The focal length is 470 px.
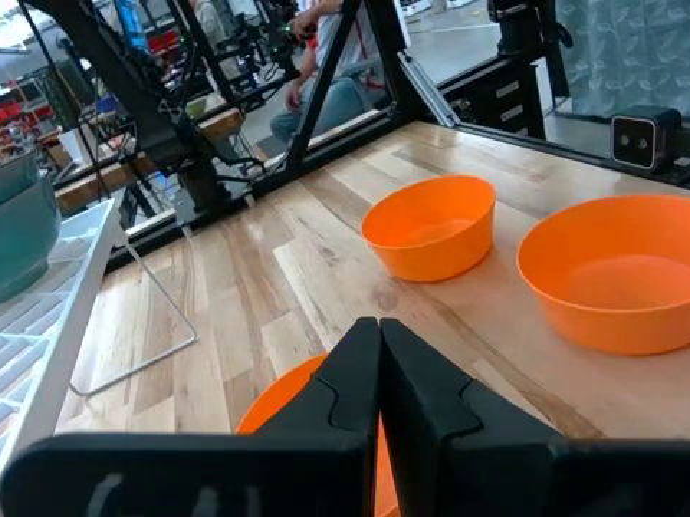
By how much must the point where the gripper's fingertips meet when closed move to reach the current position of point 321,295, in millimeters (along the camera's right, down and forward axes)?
(-32, 15, 338)

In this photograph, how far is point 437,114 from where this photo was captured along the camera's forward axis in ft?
2.364

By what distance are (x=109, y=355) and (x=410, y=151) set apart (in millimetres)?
471

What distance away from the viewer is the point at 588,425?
24.5 centimetres

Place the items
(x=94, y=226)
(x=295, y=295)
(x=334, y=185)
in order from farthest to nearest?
1. (x=334, y=185)
2. (x=295, y=295)
3. (x=94, y=226)

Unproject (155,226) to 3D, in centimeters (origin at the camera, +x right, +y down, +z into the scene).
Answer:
(-31.1, -5.3, 76.2)

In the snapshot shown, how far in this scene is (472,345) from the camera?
323mm

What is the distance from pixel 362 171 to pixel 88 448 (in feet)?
2.185

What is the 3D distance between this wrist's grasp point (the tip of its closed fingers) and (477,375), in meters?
0.212

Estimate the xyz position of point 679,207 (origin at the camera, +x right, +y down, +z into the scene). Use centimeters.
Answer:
(21.4, -3.3, 29.6)

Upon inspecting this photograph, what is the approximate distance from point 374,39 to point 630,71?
1.883 meters

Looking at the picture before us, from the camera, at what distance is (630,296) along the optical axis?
0.303 meters

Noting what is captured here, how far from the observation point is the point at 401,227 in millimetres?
464

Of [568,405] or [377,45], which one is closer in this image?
[568,405]

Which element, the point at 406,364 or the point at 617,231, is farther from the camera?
the point at 617,231

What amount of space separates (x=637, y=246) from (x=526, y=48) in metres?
0.596

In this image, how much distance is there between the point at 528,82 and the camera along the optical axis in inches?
32.35

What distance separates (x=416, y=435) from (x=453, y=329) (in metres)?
0.277

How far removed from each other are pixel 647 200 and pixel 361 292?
0.761 feet

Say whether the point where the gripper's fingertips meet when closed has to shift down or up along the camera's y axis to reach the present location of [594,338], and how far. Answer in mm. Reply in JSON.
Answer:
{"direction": "down", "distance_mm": 26}

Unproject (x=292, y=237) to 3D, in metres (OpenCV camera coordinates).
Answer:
(-0.065, -0.026, 0.579)

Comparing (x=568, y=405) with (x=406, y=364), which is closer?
(x=406, y=364)

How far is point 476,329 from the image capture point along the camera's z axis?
1.093 ft

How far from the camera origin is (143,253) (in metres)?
0.731

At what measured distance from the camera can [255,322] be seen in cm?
45.0

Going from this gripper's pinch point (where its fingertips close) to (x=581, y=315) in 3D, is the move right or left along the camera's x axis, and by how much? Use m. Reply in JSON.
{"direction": "right", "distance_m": 0.122}

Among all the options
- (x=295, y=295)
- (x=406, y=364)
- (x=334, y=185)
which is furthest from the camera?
(x=334, y=185)
